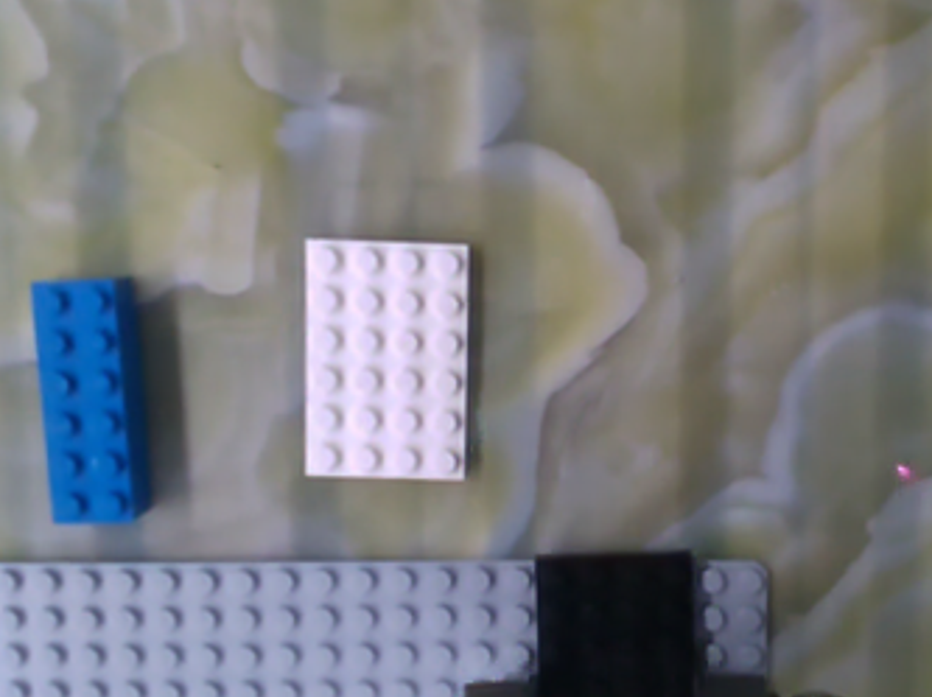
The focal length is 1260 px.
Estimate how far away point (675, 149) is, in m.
0.250
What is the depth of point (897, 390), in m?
0.257
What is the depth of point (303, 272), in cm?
25.2
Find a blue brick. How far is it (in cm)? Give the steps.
Position in the image: (85, 312)
Edge pixels: (82, 282), (104, 522)
Size in pixels = √((104 - 82)² + (522 - 282)²) = 241 px
Real size ≈ 4.6 cm
Depth = focal length · real size / size in pixels = 1260 · 4.6 / 241 = 24.0 cm
